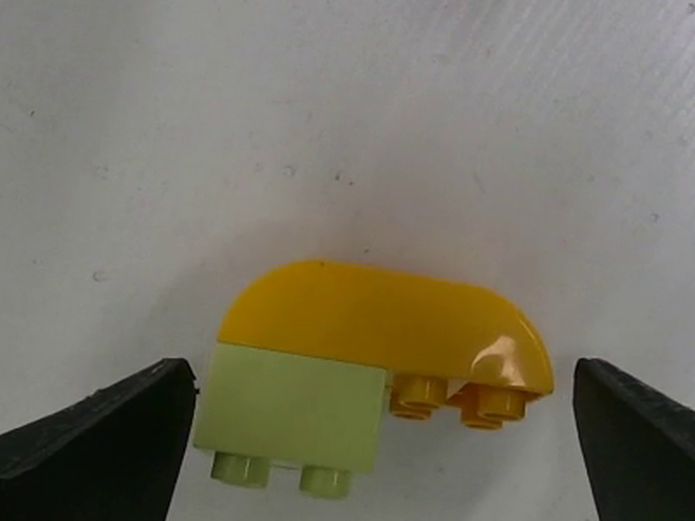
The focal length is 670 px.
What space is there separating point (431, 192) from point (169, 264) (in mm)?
62

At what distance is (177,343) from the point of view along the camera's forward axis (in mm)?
164

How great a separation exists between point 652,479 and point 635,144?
77 mm

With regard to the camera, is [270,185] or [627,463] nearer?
[627,463]

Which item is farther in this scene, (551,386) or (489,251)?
(489,251)

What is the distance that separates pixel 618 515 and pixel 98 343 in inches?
4.82

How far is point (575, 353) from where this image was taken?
6.27 inches

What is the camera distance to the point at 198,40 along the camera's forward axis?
5.62 inches

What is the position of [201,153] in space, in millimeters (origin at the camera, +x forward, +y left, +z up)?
(150, 31, 23)

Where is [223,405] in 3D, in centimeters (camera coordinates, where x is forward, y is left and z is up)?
(12.4, 2.3, -2.7)

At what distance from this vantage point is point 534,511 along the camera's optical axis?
174mm

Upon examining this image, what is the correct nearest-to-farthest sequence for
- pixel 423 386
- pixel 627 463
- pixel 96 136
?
pixel 627 463, pixel 423 386, pixel 96 136

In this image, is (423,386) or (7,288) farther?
(7,288)

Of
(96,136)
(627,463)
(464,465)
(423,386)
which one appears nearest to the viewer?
(627,463)

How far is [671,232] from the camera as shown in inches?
5.85

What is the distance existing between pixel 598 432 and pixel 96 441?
0.297ft

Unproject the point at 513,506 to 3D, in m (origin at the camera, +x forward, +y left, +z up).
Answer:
(0.174, -0.045, -0.066)

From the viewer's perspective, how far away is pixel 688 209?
5.78 inches

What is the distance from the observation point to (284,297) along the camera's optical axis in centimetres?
12.8

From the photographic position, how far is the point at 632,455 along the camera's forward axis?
0.105 meters

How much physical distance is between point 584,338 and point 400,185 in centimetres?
5.8

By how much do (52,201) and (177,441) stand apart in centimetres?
6.0

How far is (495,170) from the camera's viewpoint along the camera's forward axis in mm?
147
